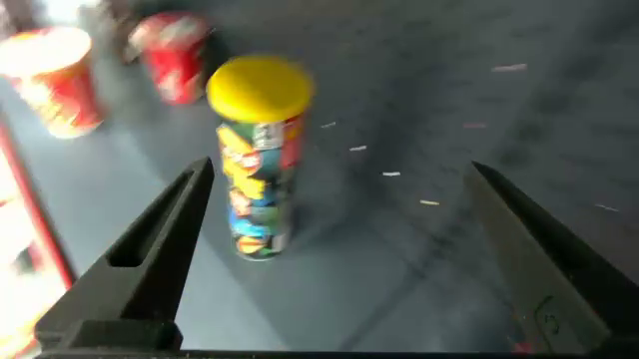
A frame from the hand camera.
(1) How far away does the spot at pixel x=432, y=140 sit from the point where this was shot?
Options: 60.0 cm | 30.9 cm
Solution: 30.9 cm
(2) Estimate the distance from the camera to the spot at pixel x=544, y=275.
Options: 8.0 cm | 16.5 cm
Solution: 8.0 cm
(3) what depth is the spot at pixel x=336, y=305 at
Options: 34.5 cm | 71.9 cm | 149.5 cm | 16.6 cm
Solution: 34.5 cm
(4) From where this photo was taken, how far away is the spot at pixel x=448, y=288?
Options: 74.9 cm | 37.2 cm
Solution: 37.2 cm
